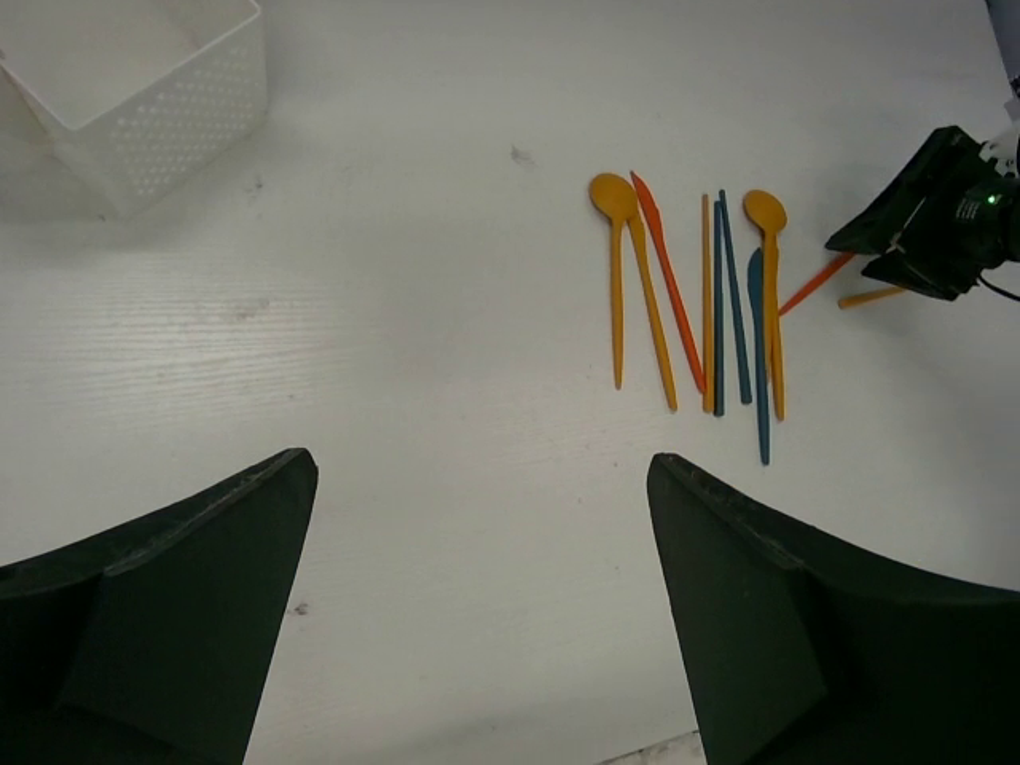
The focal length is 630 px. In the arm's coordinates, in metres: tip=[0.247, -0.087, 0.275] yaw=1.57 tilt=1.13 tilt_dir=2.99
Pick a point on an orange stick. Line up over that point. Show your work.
Orange stick: pixel (649, 207)
Spot straight below the gripper: (361, 506)
Error right in the picture ≈ 0.214 m
Error up in the picture ≈ 0.243 m
Picture right, in the arm's axes = (cos(yaw), sin(yaw)) = (cos(1.57), sin(1.57)) = (0.001, 1.000)
Picture up, in the arm's axes = (-sin(yaw), cos(yaw)) = (-1.000, 0.001)
Move = error right · picture right + error up · picture up = 0.214 · (0.001, 1.000) + 0.243 · (-1.000, 0.001) = (-0.243, 0.214) m
Target = tip + move = (0.247, -0.087) + (-0.243, 0.214) = (0.004, 0.127) m
Length of the move = √((-0.243)² + 0.214²) = 0.324 m
Lined up before the move (within 0.02 m)? 0.324 ≥ 0.02, so no
